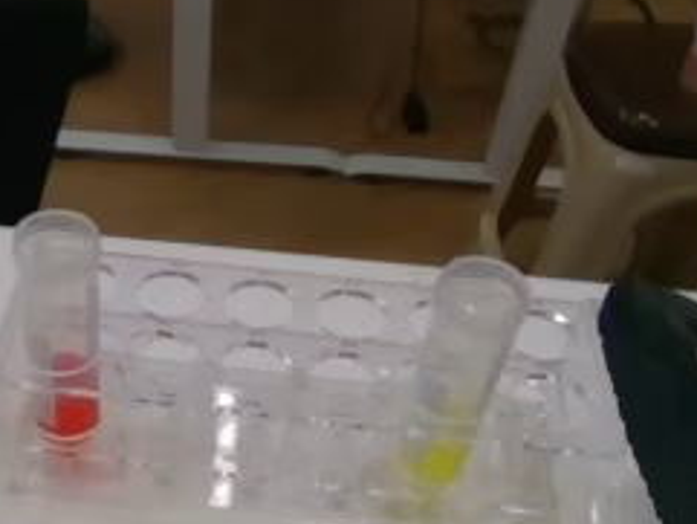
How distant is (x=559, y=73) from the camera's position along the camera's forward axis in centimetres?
135.8

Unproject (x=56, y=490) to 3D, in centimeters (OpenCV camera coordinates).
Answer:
(-12.2, 9.6, 37.6)

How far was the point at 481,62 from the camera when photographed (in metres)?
2.283

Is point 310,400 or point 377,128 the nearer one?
point 310,400

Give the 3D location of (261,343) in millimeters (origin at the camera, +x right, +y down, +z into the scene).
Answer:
(-37, 34, 390)

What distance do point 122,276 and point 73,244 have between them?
60mm

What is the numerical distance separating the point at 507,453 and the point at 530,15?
138.0cm

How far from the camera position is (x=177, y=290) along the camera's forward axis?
15.39 inches

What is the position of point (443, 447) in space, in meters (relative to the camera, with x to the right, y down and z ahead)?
(0.034, 0.069, 0.357)

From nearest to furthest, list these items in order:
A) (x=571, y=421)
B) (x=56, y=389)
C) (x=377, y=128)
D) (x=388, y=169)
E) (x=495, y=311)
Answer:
(x=495, y=311) < (x=56, y=389) < (x=571, y=421) < (x=388, y=169) < (x=377, y=128)

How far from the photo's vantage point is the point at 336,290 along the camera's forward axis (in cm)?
40.0

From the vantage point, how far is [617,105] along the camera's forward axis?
120.6cm

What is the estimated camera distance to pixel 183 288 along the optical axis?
0.391 m

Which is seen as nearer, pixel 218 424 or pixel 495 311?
pixel 495 311

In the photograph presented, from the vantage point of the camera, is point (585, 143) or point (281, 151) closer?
point (585, 143)

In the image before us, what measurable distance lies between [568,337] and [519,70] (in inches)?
54.18

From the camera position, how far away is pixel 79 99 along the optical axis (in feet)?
6.538

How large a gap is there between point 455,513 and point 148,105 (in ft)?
5.684

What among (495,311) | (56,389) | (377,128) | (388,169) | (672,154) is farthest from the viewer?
(377,128)

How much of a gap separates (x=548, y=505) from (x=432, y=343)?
10.4 cm

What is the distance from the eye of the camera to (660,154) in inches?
46.93

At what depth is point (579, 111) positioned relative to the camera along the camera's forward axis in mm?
1273

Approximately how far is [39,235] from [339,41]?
203.5 centimetres
